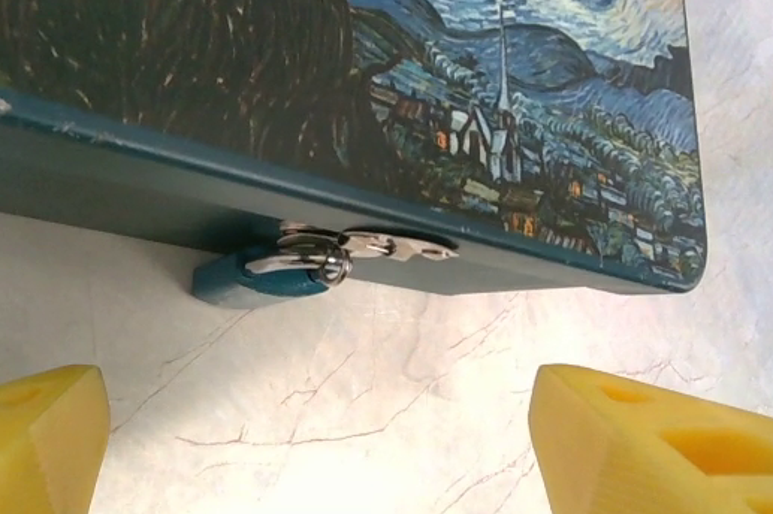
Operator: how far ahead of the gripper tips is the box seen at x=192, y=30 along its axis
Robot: 0.7 cm
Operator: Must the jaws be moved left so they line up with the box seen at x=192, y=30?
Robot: Yep
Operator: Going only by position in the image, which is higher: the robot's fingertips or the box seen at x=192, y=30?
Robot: The box seen at x=192, y=30
